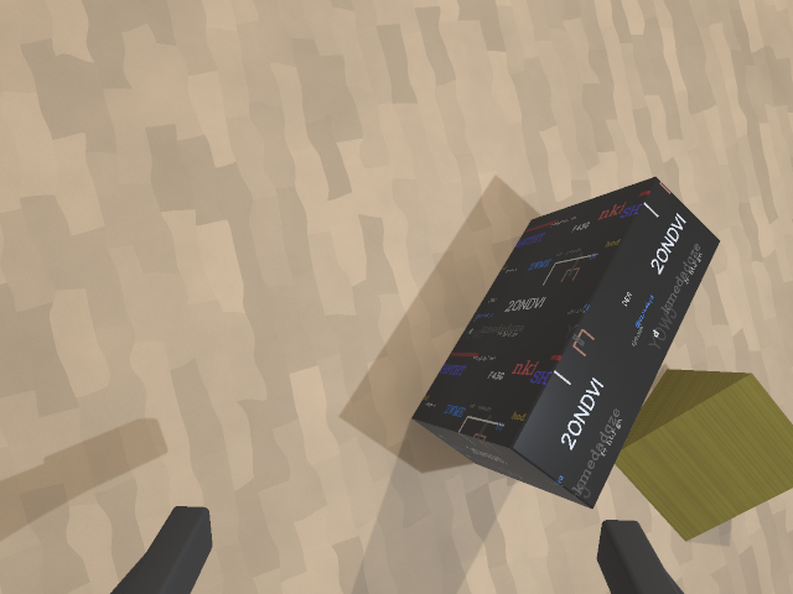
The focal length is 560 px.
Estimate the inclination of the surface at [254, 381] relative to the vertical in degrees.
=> 90°
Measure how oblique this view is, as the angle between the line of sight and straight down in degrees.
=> 22°
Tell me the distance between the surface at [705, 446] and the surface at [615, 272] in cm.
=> 17.8 cm
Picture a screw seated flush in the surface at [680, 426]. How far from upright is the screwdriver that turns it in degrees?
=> 38°
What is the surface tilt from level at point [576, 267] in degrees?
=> 90°
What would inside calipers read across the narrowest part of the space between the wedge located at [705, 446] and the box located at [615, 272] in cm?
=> 8.4 cm
